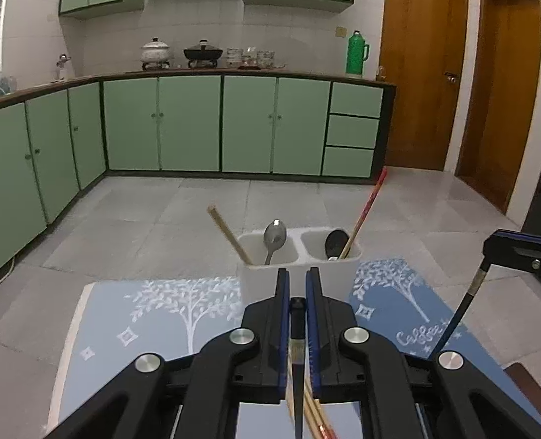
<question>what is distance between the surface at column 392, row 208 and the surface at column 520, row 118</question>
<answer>The distance is about 136 cm.</answer>
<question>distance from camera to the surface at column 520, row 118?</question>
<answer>It's roughly 170 cm from the lens.</answer>
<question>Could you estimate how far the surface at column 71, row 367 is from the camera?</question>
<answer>Roughly 30 cm.</answer>
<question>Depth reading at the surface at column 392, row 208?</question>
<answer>It's roughly 190 cm from the lens.</answer>
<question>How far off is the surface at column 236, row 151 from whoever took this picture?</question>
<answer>It's about 209 cm away.</answer>
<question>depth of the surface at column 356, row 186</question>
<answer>Approximately 218 cm.</answer>
